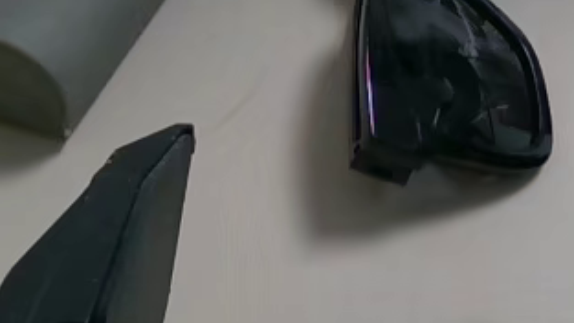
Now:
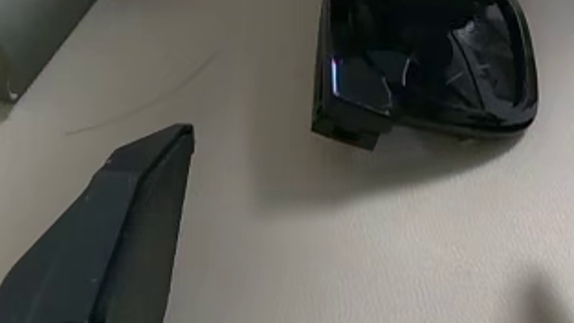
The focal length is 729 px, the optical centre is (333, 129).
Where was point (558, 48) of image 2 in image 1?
[567, 87]
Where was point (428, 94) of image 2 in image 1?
[454, 133]
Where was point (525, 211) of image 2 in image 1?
[543, 243]
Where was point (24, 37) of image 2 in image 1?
[79, 78]
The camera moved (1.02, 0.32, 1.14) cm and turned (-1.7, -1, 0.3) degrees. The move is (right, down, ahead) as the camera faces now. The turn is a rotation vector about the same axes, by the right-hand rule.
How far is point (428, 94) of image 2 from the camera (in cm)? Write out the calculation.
Same point in image 1: (454, 133)
Lens distortion: small
Without the rotation = (454, 133) rotated by (1.7, 1, -0.3) degrees = (467, 111)
Parallax in x = 467 - 428 = 39 px
Pixels from centre = 467 - 333 = 134 px
Depth = (focal length × move right - pixels from centre × move ahead) / parallax = (729 × 1.02 - 134 × 1.14) / 39 = (743.58 - 152.76) / 39 = 590.82 / 39 = 15.1 cm
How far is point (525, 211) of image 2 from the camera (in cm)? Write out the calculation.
Same point in image 1: (543, 243)
Lens distortion: small
Without the rotation = (543, 243) rotated by (1.7, 1, -0.3) degrees = (556, 220)
Parallax in x = 556 - 525 = 31 px
Pixels from centre = 556 - 333 = 223 px
Depth = (focal length × move right - pixels from centre × move ahead) / parallax = (729 × 1.02 - 223 × 1.14) / 31 = (743.58 - 254.22) / 31 = 489.36 / 31 = 15.8 cm
